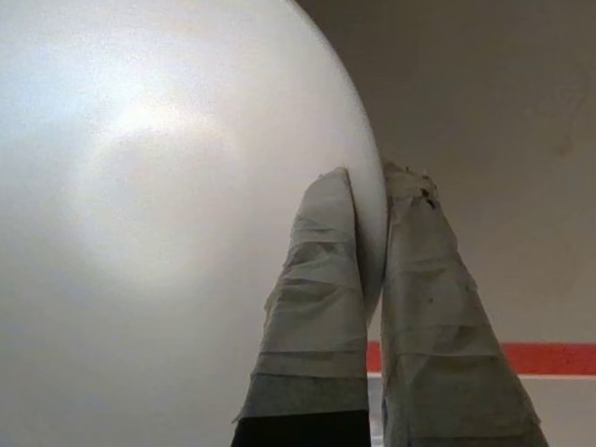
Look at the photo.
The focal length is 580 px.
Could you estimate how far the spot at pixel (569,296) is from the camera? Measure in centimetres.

19.5 cm

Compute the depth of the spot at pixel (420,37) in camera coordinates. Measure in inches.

8.5 in

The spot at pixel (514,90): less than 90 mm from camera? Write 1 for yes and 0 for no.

0

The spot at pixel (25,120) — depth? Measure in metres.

0.146 m

